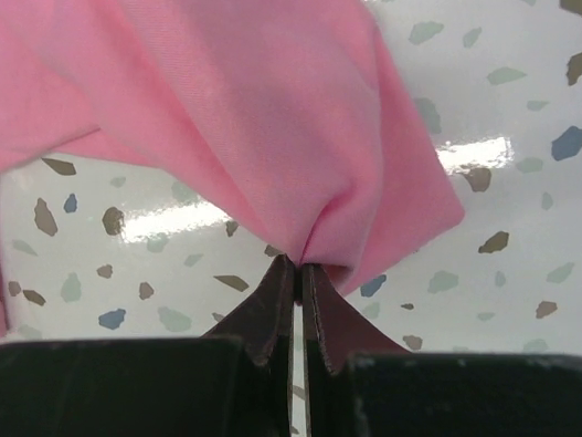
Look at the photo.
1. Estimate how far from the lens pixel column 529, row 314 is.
21.2 centimeters.
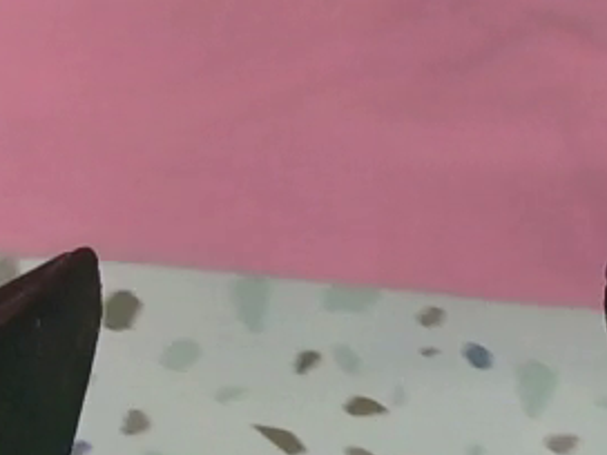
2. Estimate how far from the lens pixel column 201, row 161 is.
27.4 centimeters.
